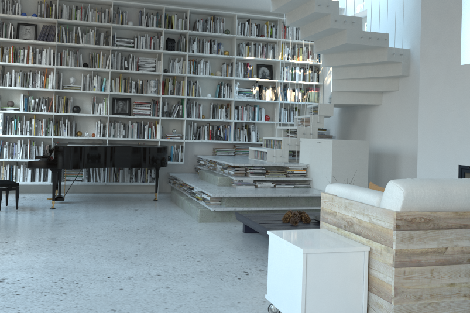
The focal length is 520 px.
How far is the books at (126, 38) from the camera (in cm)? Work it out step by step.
Opposite edges: (115, 38), (134, 38)
Physical size: about 31.0 cm
Size in the image = 134 - 115 = 19 px
Distance from the camera = focal length * physical size / size in the image = 520 * 31.0 / 19 = 848.4 cm
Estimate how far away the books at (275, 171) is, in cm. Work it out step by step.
Opposite edges: (265, 171), (285, 171)
Physical size: about 27.7 cm
Size in the image = 285 - 265 = 20 px
Distance from the camera = focal length * physical size / size in the image = 520 * 27.7 / 20 = 720.2 cm
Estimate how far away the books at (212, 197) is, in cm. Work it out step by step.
Opposite edges: (201, 196), (221, 199)
Physical size: about 24.4 cm
Size in the image = sqrt((221 - 201)^2 + (199 - 196)^2) = 20 px
Distance from the camera = focal length * physical size / size in the image = 520 * 24.4 / 20 = 634.4 cm
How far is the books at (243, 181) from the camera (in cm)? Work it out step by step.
Opposite edges: (232, 180), (253, 180)
Physical size: about 28.0 cm
Size in the image = 253 - 232 = 21 px
Distance from the camera = focal length * physical size / size in the image = 520 * 28.0 / 21 = 693.3 cm
